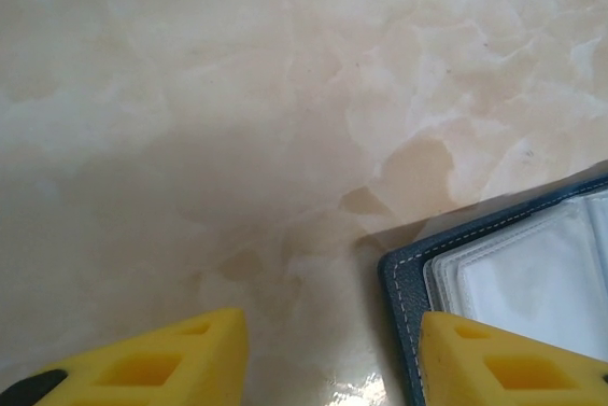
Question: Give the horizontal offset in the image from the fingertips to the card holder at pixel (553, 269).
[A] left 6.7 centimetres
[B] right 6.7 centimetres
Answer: B

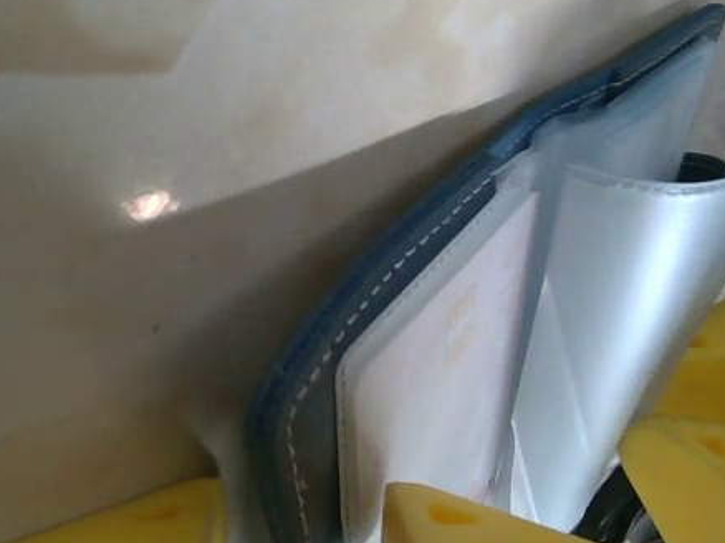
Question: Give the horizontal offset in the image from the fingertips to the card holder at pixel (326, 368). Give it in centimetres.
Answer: right 0.3 centimetres

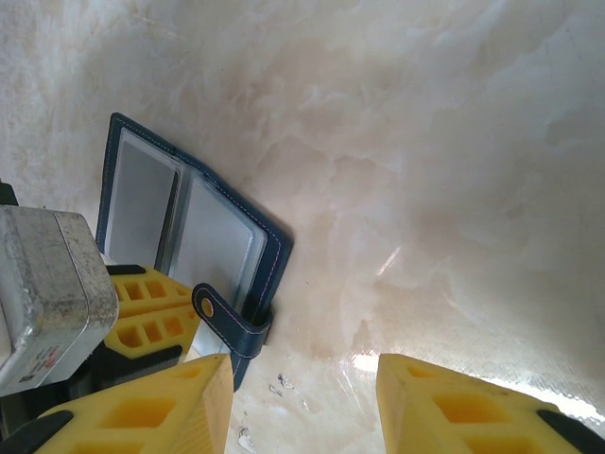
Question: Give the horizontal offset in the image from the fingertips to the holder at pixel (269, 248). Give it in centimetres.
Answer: left 1.5 centimetres

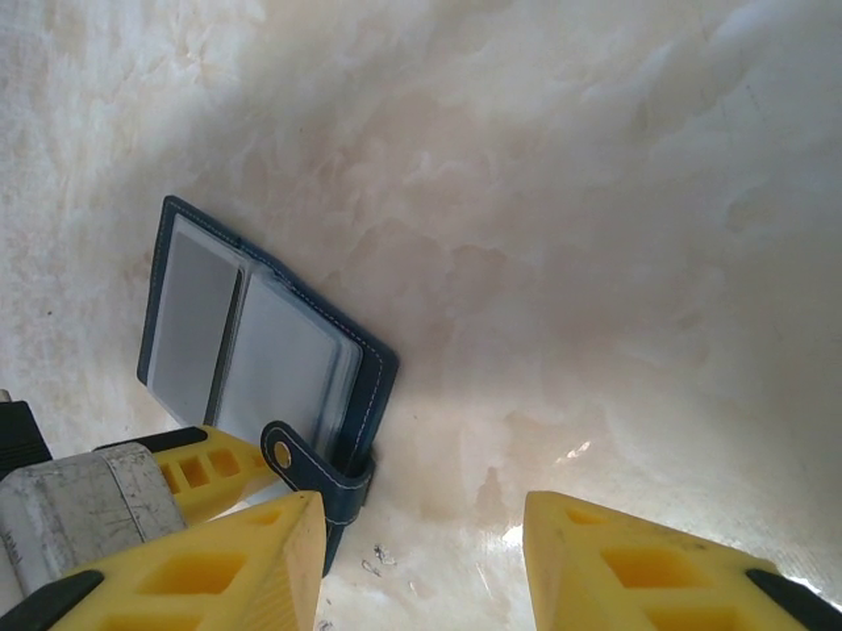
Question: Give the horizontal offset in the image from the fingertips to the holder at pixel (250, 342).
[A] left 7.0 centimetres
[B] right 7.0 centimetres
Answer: A

